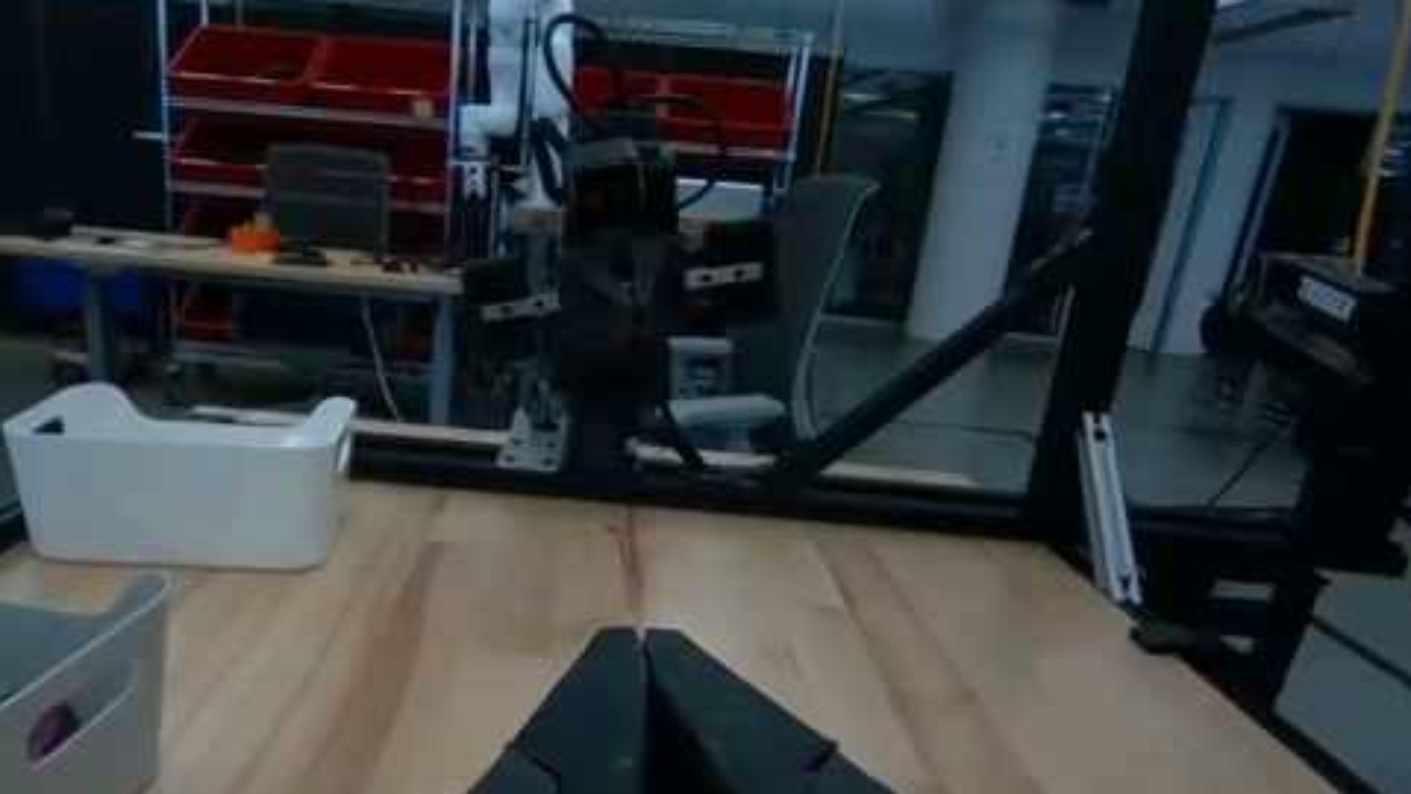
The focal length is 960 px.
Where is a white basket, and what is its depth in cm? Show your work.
Position in the image: (145, 492)
Opposite edges: (14, 468), (342, 484)
Size in pixels = √((342 − 14)² + (484 − 468)²) = 328 px
Real size ≈ 18.5 cm
Distance = focal length × real size ÷ size in pixels = 960 × 18.5 ÷ 328 = 54.1 cm
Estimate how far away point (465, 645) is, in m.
0.514
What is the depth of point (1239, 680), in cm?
54.7
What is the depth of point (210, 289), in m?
3.633
